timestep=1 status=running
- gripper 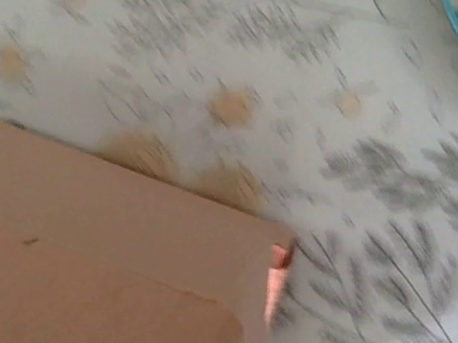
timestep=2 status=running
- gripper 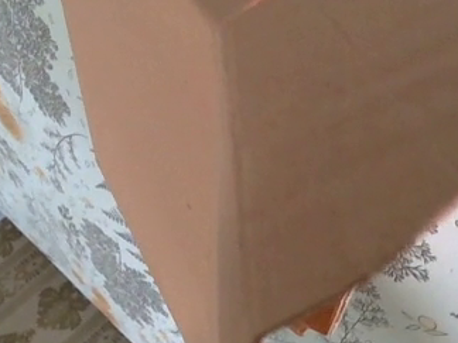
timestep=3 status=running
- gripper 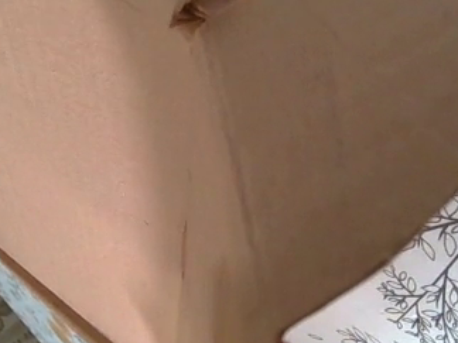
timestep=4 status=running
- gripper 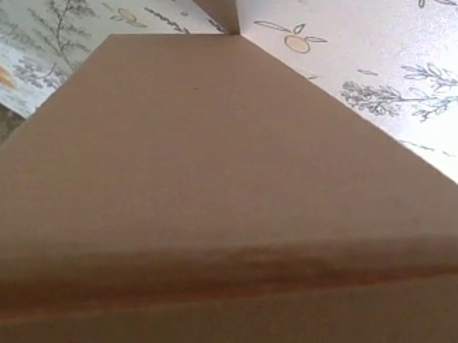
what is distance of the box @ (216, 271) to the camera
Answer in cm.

4 centimetres

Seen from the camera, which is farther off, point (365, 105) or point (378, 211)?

point (365, 105)

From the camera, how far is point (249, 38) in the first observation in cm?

24 centimetres

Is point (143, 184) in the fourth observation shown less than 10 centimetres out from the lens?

yes

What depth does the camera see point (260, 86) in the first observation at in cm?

24 centimetres

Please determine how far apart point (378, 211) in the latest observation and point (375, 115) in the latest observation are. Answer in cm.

13 centimetres

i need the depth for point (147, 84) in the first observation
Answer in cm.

24 centimetres

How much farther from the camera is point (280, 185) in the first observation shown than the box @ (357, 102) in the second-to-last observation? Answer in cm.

15 centimetres

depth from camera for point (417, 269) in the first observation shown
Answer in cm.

22 centimetres

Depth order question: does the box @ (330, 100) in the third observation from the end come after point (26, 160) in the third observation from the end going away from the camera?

no

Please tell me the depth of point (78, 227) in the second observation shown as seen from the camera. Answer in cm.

48 centimetres

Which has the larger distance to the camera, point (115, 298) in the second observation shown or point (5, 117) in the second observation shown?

point (115, 298) in the second observation shown

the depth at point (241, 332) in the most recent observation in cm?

4 centimetres

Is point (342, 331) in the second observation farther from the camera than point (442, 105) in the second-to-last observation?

yes

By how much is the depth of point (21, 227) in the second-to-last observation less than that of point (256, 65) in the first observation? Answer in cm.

8 centimetres

